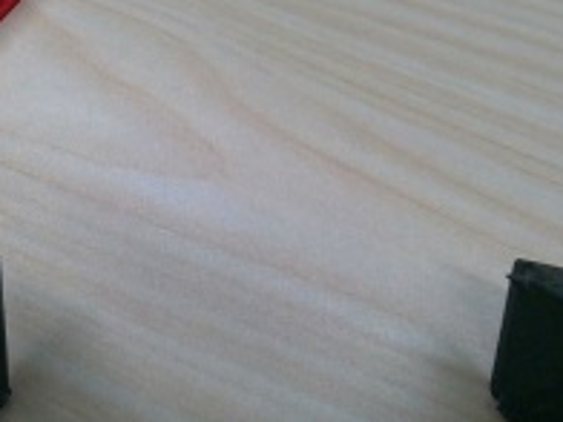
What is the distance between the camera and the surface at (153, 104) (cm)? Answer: 12.9 cm
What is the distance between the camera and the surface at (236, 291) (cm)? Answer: 10.9 cm
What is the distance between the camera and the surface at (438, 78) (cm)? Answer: 14.2 cm
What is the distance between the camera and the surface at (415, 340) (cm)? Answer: 10.9 cm
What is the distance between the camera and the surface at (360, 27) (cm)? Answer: 14.9 cm
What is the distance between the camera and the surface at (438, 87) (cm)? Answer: 14.1 cm
